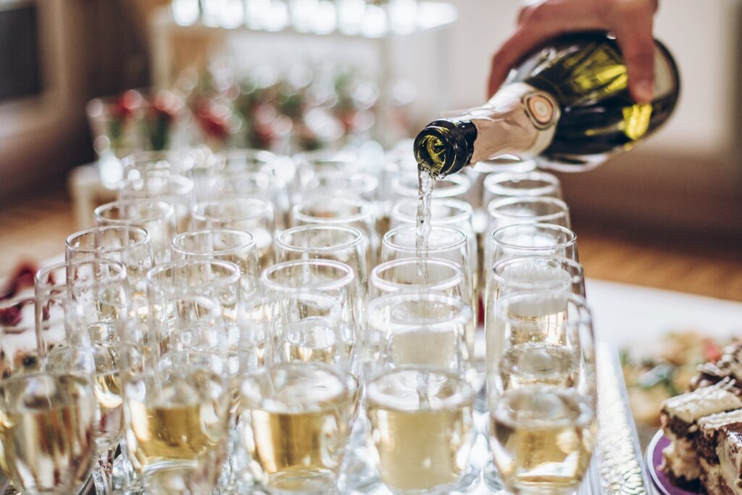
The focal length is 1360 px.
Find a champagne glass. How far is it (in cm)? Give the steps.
Pixel: (325, 285)
Opposite edges: (279, 263), (362, 334)
Span in pixels = √((362 − 279)² + (334 − 263)²) = 109 px
Physical span ≈ 6.5 cm
Distance from the camera = focal length × physical span ÷ span in pixels = 1360 × 6.5 ÷ 109 = 81.1 cm
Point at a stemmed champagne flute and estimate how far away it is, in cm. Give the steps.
Pixel: (144, 219)
Opposite edges: (101, 205), (174, 235)
Span in pixels = √((174 − 101)² + (235 − 205)²) = 79 px
Physical span ≈ 5.5 cm
Distance from the camera = focal length × physical span ÷ span in pixels = 1360 × 5.5 ÷ 79 = 94.7 cm
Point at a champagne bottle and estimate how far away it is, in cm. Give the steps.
Pixel: (556, 110)
Opposite edges: (416, 152), (677, 74)
Span in pixels = √((677 − 416)² + (152 − 74)²) = 272 px
Physical span ≈ 21.4 cm
Distance from the camera = focal length × physical span ÷ span in pixels = 1360 × 21.4 ÷ 272 = 107.0 cm
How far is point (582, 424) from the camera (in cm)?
73.9
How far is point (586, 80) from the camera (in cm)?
107.3
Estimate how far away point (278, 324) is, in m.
0.79
